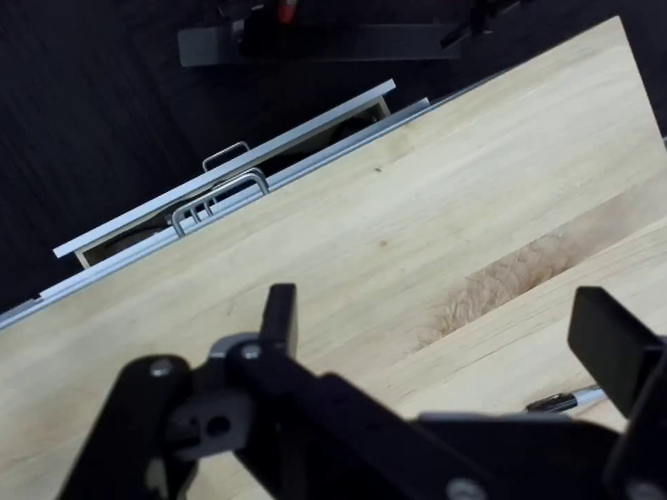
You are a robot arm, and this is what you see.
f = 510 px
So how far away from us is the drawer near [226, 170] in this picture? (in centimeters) Approximately 102.1 centimeters.
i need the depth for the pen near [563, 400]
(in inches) Maybe 19.5 inches.
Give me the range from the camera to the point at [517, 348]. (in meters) Roughly 0.491 meters from the viewpoint.
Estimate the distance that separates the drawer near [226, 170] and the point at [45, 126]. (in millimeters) Close to 515 millimeters.
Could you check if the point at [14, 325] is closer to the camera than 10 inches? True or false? False
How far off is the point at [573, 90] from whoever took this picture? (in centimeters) Maybe 46.1 centimeters.
